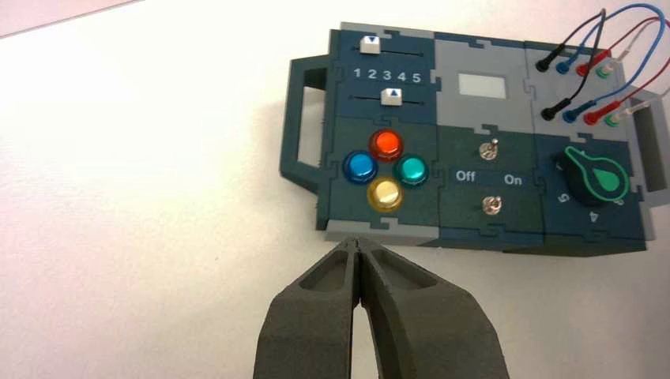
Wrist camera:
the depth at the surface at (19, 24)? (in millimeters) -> 403 mm.
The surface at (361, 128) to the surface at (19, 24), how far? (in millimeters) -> 429 mm.
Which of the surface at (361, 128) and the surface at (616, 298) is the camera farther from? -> The surface at (616, 298).
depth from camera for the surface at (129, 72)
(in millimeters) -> 405 mm.
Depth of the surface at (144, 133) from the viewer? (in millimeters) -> 387 mm.
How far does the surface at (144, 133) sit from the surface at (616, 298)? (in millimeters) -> 566 mm.
